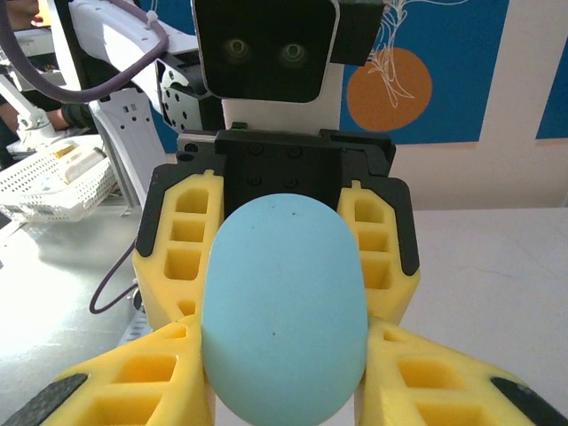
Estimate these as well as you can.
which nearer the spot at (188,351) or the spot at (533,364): spot at (188,351)
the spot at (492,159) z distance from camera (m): 0.73
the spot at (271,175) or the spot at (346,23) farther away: spot at (271,175)
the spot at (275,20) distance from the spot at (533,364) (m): 0.53
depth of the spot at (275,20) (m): 0.10
